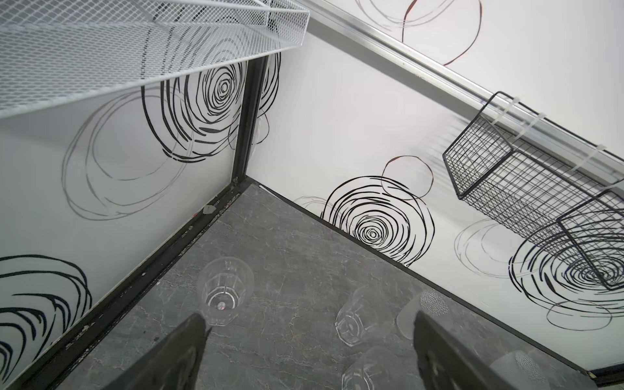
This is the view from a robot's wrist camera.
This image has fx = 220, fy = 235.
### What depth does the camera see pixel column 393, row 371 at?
approx. 43 centimetres

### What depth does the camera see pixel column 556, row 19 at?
approx. 33 centimetres

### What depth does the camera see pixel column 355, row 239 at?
approx. 66 centimetres

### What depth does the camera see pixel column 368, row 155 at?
approx. 55 centimetres

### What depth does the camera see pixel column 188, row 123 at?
approx. 39 centimetres

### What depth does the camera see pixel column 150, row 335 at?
approx. 33 centimetres

